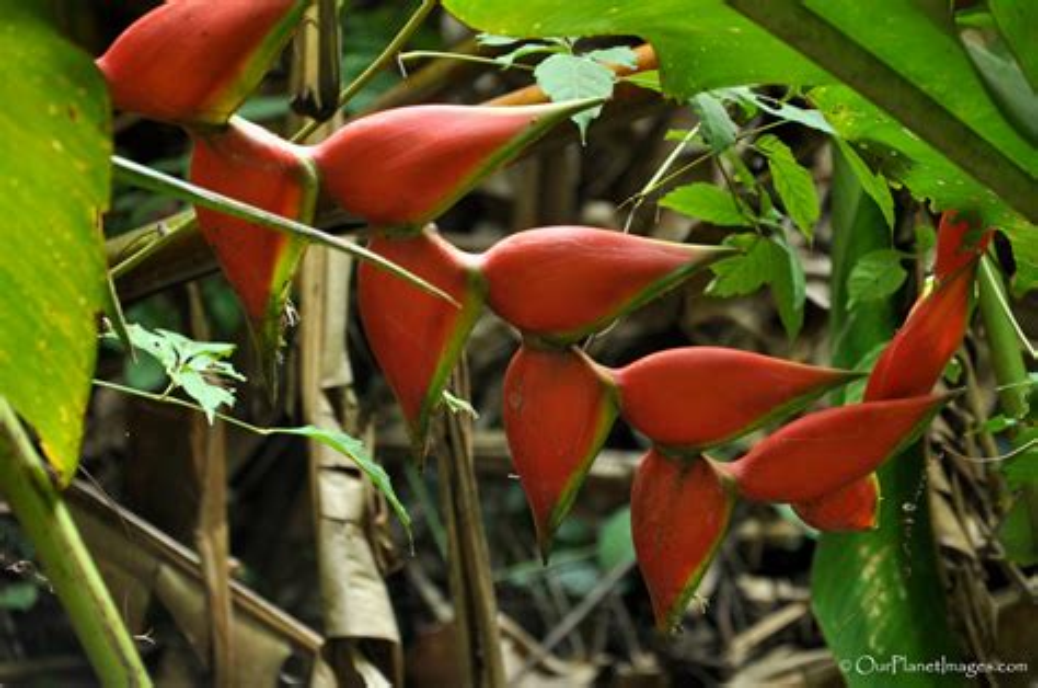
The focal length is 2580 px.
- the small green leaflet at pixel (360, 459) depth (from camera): 93.0cm.
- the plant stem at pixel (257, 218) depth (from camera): 69.3cm.
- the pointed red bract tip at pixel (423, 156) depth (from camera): 76.3cm.
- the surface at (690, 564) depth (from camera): 83.5cm.
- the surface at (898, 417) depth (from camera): 84.9cm.
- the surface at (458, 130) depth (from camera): 76.6cm.
